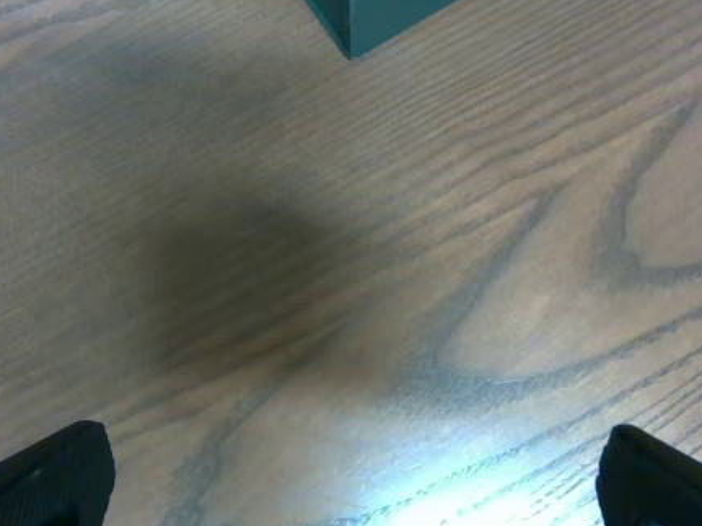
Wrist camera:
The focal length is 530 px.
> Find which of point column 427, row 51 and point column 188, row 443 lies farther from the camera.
point column 427, row 51
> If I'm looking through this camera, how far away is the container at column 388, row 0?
roughly 0.222 metres
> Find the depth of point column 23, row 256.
roughly 0.226 metres
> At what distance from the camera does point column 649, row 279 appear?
roughly 0.224 metres
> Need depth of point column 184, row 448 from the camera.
roughly 0.209 metres
